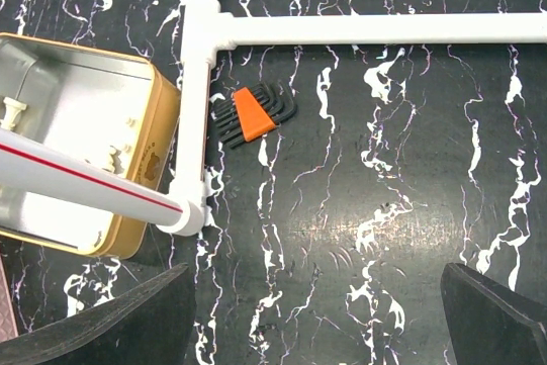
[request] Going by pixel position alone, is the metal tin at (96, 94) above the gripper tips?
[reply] yes
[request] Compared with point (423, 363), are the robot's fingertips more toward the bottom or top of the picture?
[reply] top
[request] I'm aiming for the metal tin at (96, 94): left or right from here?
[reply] left
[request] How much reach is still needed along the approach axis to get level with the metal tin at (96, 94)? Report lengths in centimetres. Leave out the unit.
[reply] 30.9
